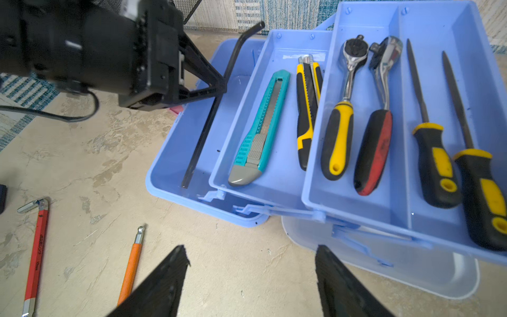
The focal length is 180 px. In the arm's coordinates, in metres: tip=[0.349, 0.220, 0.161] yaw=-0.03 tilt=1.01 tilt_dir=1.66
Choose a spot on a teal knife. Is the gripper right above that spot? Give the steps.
Teal knife: pixel (261, 129)
Going straight down, the gripper lands at: (270, 264)
Offset right in the image ≈ 0.004 m
Offset up in the image ≈ 0.122 m
Image right, in the arm's axes = (cos(yaw), sin(yaw)) = (cos(-0.03), sin(-0.03)) = (1.000, -0.030)
Image up, in the arm's axes = (-sin(yaw), cos(yaw)) = (0.030, 1.000)
Move = offset right · image right + offset up · image up = 0.004 · (1.000, -0.030) + 0.122 · (0.030, 1.000) = (0.008, 0.122) m
Goal = tip + move = (0.349, 0.220) + (0.008, 0.122) = (0.357, 0.342) m
Distance to move = √(0.008² + 0.122²) = 0.122 m
Lined up (within 0.02 m)? 0.122 ≥ 0.02, so no
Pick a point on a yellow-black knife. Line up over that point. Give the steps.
Yellow-black knife: pixel (307, 110)
Going straight down, the gripper lands at: (270, 264)
Offset right in the image ≈ 0.057 m
Offset up in the image ≈ 0.136 m
Image right, in the arm's axes = (cos(yaw), sin(yaw)) = (cos(-0.03), sin(-0.03)) = (1.000, -0.030)
Image up, in the arm's axes = (-sin(yaw), cos(yaw)) = (0.030, 1.000)
Move = offset right · image right + offset up · image up = 0.057 · (1.000, -0.030) + 0.136 · (0.030, 1.000) = (0.061, 0.134) m
Goal = tip + move = (0.349, 0.220) + (0.061, 0.134) = (0.410, 0.354) m
Distance to move = √(0.061² + 0.134²) = 0.147 m
Lined up already (within 0.02 m)? 0.147 ≥ 0.02, so no
